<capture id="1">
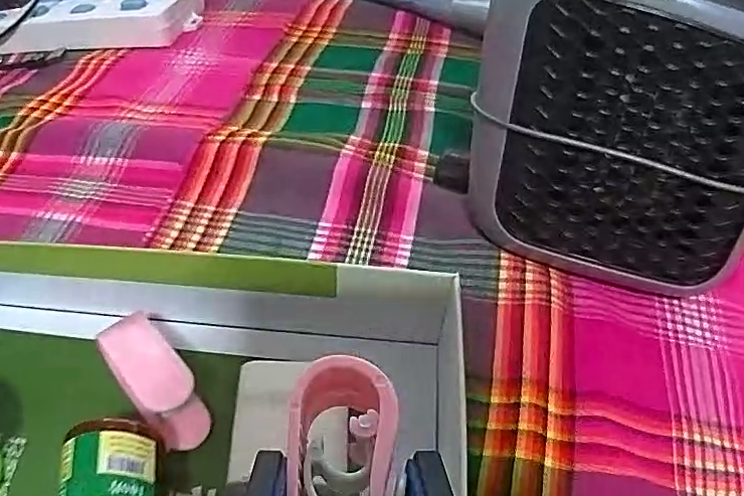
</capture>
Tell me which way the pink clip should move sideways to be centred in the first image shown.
right
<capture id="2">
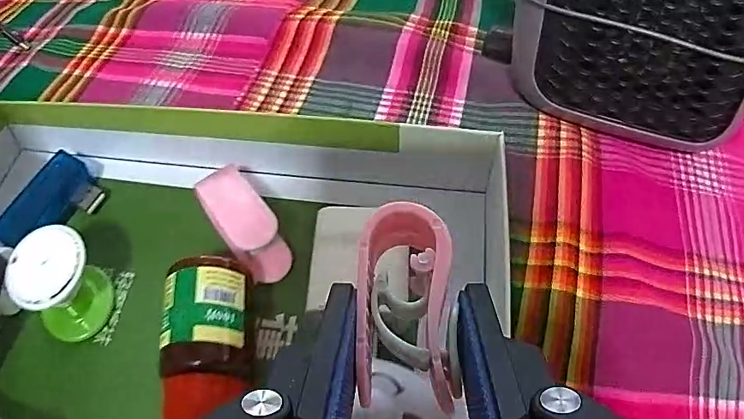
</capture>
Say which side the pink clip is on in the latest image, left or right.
left
